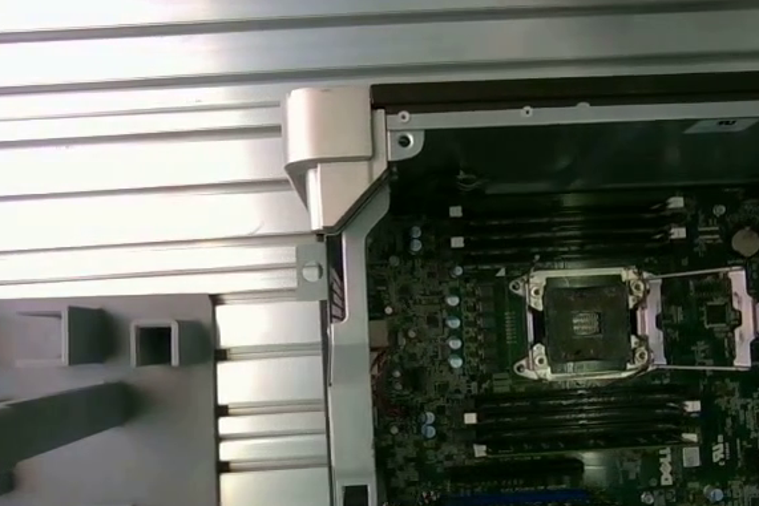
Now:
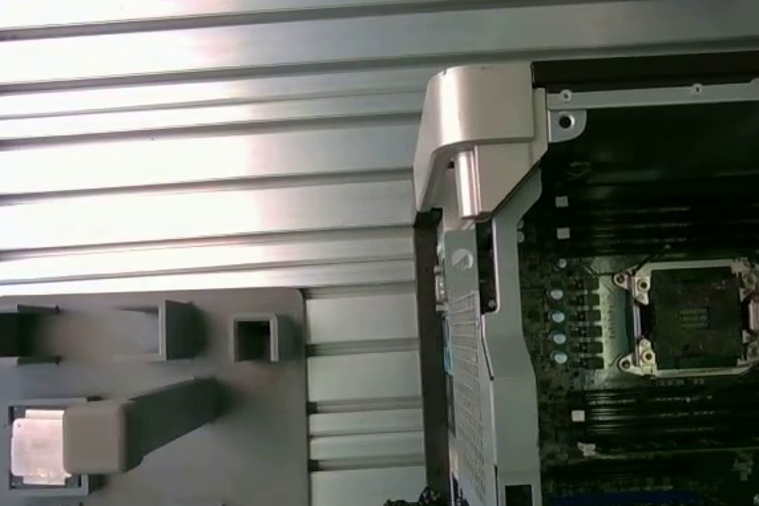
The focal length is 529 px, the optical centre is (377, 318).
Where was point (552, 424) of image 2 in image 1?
[450, 426]
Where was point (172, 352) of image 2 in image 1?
[75, 357]
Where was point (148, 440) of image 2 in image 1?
[33, 443]
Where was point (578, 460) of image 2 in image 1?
[473, 461]
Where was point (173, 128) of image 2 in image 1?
[86, 137]
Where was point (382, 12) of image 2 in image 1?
[291, 26]
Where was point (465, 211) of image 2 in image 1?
[314, 225]
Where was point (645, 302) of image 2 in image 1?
[539, 308]
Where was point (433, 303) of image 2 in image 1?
hidden
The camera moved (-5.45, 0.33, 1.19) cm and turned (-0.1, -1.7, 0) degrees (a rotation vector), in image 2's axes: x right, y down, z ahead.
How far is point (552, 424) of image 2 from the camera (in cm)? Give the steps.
Same point in image 1: (450, 426)
Lens distortion: small
Without the rotation = (450, 426) rotated by (0.1, 1.7, 0) degrees = (466, 426)
Disparity in x = 466 − 552 = -86 px
Pixels from centre = 466 − 377 = 89 px
Depth = (focal length × move right − pixels from centre × move ahead) / disparity = (529 × (-5.45) − 89 × 1.19) / (-86) = (-2883.05 − 105.91) / (-86) = -2988.96 / (-86) = 34.8 cm
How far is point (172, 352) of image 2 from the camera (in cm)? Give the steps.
Same point in image 1: (75, 357)
Lens distortion: small
Without the rotation = (75, 357) rotated by (0.1, 1.7, 0) degrees = (96, 355)
Disparity in x = 96 − 172 = -76 px
Pixels from centre = 96 − 377 = -281 px
Depth = (focal length × move right − pixels from centre × move ahead) / disparity = (529 × (-5.45) − (-281) × 1.19) / (-76) = (-2883.05 − (-334.39)) / (-76) = -2548.66 / (-76) = 33.5 cm
